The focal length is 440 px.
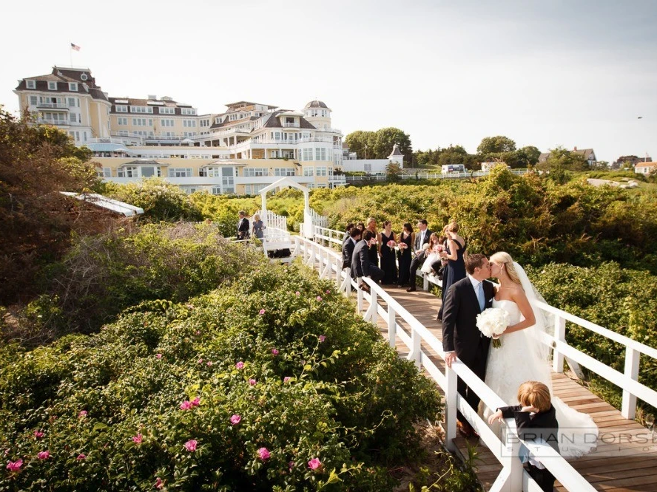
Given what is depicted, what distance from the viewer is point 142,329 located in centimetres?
637

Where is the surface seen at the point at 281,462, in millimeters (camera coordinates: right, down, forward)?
(-307, 1427, 2892)

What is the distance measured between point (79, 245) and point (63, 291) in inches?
50.0

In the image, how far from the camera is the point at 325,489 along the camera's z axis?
2.83m

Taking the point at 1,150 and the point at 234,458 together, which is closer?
the point at 234,458

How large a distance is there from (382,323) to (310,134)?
66.7 m

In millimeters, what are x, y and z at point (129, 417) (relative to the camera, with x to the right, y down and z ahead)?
(-1652, 1421, 3691)

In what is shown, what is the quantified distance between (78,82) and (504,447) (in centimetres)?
8224

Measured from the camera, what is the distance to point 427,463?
4020mm

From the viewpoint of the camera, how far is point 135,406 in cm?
416

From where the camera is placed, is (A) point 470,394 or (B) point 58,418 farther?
(A) point 470,394

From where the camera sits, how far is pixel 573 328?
6.79m

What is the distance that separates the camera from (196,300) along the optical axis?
7498mm

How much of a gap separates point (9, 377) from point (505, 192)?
11.4m

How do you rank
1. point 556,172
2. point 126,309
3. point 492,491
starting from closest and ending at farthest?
point 492,491 → point 126,309 → point 556,172

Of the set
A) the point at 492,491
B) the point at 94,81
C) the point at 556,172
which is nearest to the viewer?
the point at 492,491

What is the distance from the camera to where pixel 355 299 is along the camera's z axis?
974 cm

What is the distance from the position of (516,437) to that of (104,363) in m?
4.52

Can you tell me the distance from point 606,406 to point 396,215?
746 inches

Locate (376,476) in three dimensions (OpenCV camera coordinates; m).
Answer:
(0.34, 1.63, 3.08)

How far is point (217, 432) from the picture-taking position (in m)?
3.11

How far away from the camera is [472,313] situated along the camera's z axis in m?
4.38

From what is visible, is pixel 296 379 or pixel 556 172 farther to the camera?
pixel 556 172
